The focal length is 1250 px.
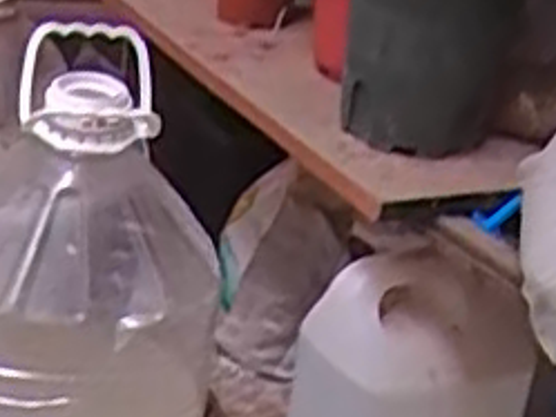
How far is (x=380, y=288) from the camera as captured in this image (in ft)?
3.43

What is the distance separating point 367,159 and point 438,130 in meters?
0.06

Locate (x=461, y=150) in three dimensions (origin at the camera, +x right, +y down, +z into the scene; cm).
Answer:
(14.8, -4.6, 105.0)

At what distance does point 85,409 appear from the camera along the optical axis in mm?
1053

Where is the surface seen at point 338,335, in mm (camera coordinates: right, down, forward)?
(50, 107, 1057)

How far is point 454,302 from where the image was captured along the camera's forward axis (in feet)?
3.52

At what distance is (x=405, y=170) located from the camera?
991mm

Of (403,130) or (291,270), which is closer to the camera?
(403,130)

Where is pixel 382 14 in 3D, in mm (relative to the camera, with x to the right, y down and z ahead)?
(80, -150, 1002)

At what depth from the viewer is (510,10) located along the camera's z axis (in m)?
0.99

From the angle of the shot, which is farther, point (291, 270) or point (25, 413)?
point (291, 270)

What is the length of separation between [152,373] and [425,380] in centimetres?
23.0

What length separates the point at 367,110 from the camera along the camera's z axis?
1.04 m

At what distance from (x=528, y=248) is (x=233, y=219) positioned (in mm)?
546

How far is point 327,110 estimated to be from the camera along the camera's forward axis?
43.35 inches

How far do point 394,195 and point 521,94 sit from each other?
0.598 ft

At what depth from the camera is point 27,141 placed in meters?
1.01

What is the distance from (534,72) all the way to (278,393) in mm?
447

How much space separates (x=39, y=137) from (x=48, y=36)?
0.11 m

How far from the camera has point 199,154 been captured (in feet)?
4.57
